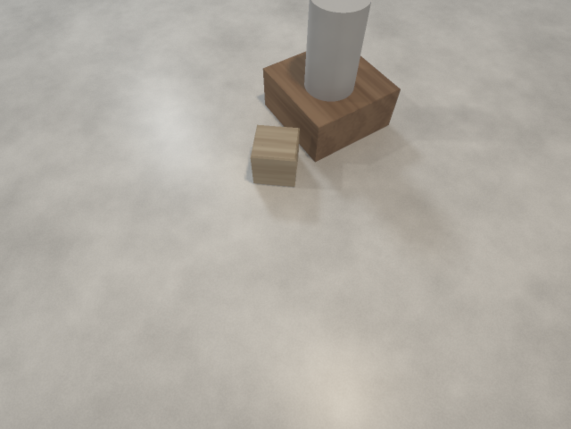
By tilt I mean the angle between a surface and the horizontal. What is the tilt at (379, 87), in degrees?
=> about 0°
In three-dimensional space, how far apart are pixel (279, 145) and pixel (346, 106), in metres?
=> about 0.06 m
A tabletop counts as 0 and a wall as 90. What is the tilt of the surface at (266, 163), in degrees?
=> about 89°
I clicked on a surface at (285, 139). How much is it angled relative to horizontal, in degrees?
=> about 0°
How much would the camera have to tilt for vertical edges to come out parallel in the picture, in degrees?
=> about 59°
